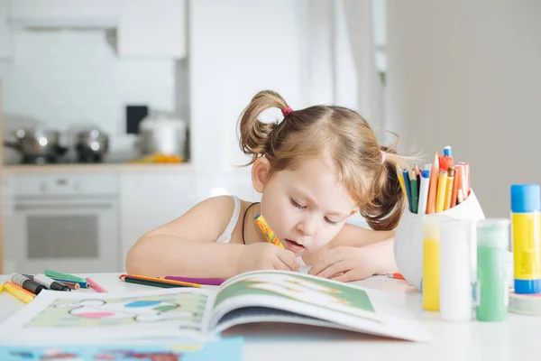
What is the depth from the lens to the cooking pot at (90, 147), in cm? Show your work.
Opposite edges: (92, 127), (92, 163)
Real size across the line of sight ≈ 20.3 cm
Size in pixels = 163 - 127 = 36 px
Focal length ≈ 690 px
Distance from the camera = focal length * real size / size in pixels = 690 * 20.3 / 36 = 389.1 cm
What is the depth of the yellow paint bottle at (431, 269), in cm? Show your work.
Opposite edges: (431, 216), (430, 310)
Real size across the line of sight ≈ 10.2 cm
Size in pixels = sqrt((431 - 430)^2 + (310 - 216)^2) = 94 px
Distance from the camera = focal length * real size / size in pixels = 690 * 10.2 / 94 = 74.9 cm
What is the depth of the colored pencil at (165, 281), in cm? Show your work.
Opposite edges: (119, 278), (200, 287)
Real size across the line of sight ≈ 10.5 cm
Size in pixels = sqrt((200 - 119)^2 + (287 - 278)^2) = 81 px
Distance from the camera = focal length * real size / size in pixels = 690 * 10.5 / 81 = 89.4 cm
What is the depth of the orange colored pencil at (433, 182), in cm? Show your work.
Opposite edges: (436, 152), (430, 213)
Real size across the line of sight ≈ 7.6 cm
Size in pixels = sqrt((436 - 430)^2 + (213 - 152)^2) = 61 px
Distance from the camera = focal length * real size / size in pixels = 690 * 7.6 / 61 = 86.0 cm
